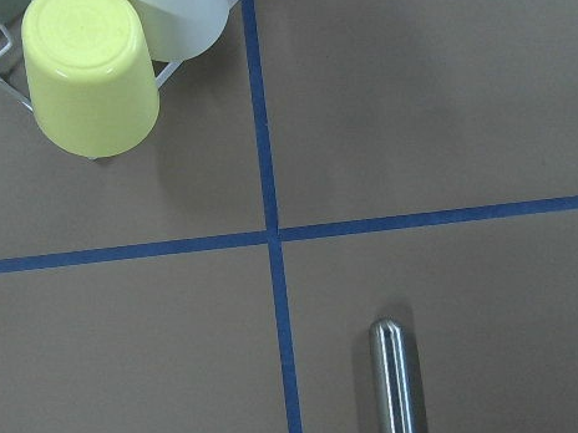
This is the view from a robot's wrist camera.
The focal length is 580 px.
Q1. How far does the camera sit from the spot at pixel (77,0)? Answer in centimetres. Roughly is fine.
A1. 28 cm

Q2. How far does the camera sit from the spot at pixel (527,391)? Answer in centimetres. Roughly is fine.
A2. 42 cm

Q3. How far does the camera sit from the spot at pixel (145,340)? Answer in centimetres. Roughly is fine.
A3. 42 cm

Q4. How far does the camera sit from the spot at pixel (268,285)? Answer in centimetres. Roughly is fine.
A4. 42 cm

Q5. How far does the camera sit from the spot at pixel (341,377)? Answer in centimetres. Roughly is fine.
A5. 42 cm

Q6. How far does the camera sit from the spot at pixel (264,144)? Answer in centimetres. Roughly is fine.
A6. 43 cm

